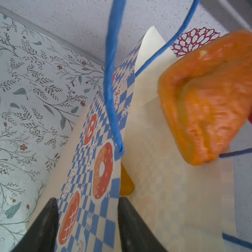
Q: distance the checked wall at (96,174) and the surface at (116,169)
Tell me briefly.
A: The 3D distance between the checked wall at (96,174) and the surface at (116,169) comes to 2.8 centimetres.
Q: distance the surface at (75,44) and the surface at (211,139)
Tell me briefly.
A: The 3D distance between the surface at (75,44) and the surface at (211,139) comes to 50.2 centimetres.
Q: distance the surface at (225,153) and the surface at (18,25)
Tell me briefly.
A: The 3D distance between the surface at (225,153) and the surface at (18,25) comes to 53.7 centimetres.
Q: distance the surface at (128,90) and the surface at (115,222)
Tell me briefly.
A: The 3D distance between the surface at (128,90) and the surface at (115,222) comes to 9.0 centimetres.
